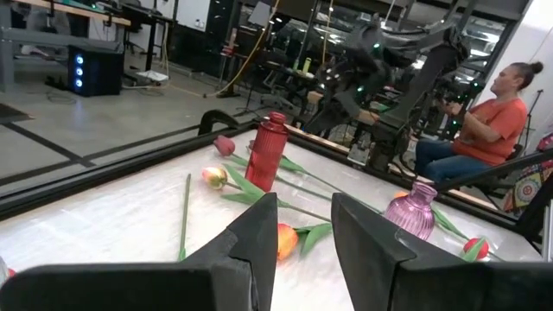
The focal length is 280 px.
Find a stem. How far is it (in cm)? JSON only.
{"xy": [187, 187], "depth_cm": 43.5}
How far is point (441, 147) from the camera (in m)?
2.149
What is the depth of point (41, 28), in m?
2.614
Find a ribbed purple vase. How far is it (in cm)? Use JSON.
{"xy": [408, 212], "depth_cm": 35.3}
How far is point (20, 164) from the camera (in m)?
1.675
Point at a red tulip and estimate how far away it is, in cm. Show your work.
Position in the image: (223, 142)
Edge pixels: (218, 136), (230, 154)
Apparent size = √((230 - 218)² + (154 - 136)²) = 22 px
Actual size ≈ 4.7 cm
Distance = focal length × actual size / apparent size = 280 × 4.7 / 22 = 59.8 cm
